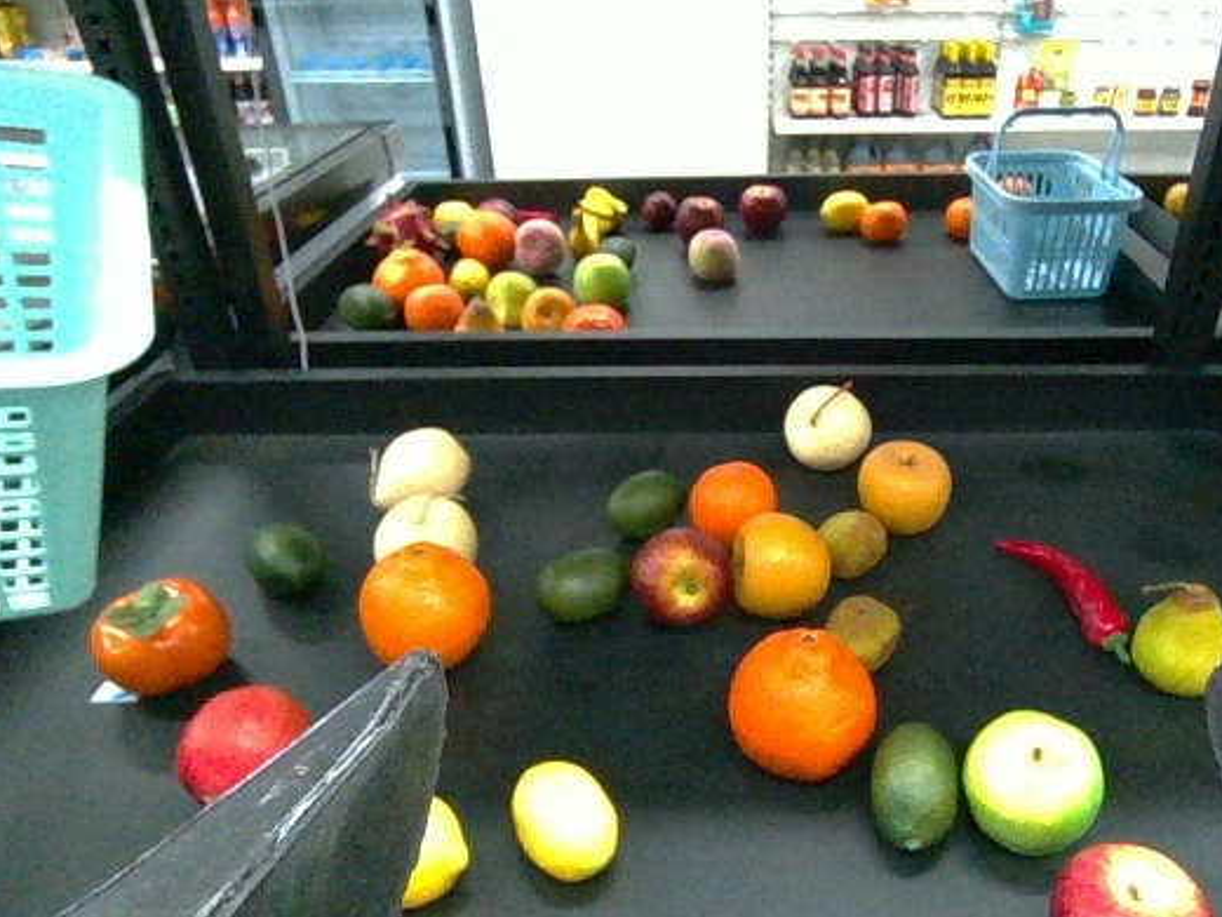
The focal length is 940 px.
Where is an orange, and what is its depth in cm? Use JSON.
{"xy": [802, 699], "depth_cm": 60.3}
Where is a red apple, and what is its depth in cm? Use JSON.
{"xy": [682, 570], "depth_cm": 75.3}
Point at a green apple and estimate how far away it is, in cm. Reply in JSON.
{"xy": [1032, 770], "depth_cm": 56.5}
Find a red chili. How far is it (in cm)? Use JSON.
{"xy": [1105, 628], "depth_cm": 73.0}
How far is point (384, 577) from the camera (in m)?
0.70
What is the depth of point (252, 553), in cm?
78.1
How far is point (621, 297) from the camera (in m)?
1.41
